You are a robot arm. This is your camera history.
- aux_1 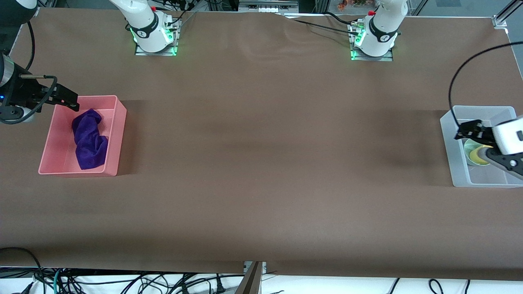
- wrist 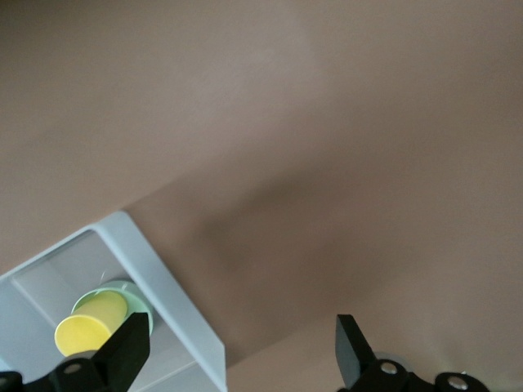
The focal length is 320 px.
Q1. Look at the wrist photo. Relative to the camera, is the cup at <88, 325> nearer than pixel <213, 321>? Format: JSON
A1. {"answer": true}

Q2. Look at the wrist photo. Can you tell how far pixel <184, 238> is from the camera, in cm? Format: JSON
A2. {"answer_cm": 50.0}

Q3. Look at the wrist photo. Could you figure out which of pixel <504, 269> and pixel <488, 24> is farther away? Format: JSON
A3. {"answer": "pixel <504, 269>"}

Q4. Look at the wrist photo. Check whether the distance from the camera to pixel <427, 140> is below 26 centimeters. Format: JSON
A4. {"answer": false}

